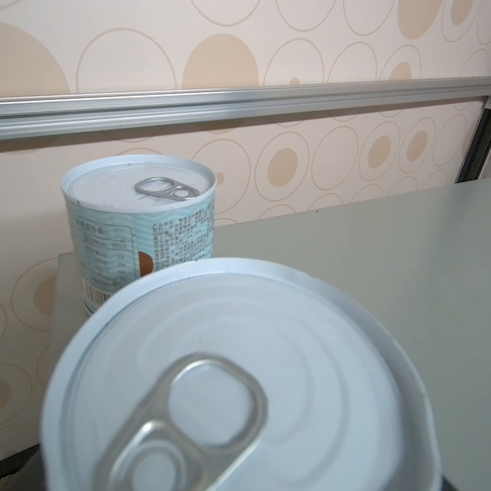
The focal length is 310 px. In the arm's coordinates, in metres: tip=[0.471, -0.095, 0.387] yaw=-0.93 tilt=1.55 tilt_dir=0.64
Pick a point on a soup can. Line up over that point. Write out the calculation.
Soup can: pixel (233, 393)
Going straight down, the gripper lands at: (225, 413)
Error right in the image ≈ 0.000 m
Error up in the image ≈ -0.018 m, after correcting for the viewing angle (in raw pixels, the point is above the landing spot)
Image right, in the arm's axes = (cos(yaw), sin(yaw)) = (cos(-0.93), sin(-0.93)) = (0.598, -0.802)
Image up, in the arm's axes = (-sin(yaw), cos(yaw)) = (0.802, 0.598)
Move = error right · image right + error up · image up = 0.000 · (0.598, -0.802) + (-0.018) · (0.802, 0.598) = (-0.014, -0.011) m
New position = tip + move = (0.471, -0.095) + (-0.014, -0.011) = (0.457, -0.106) m
Length of the move = √((-0.014)² + (-0.011)²) = 0.018 m
Lined up already (within 0.02 m)? 0.018 < 0.02, so yes
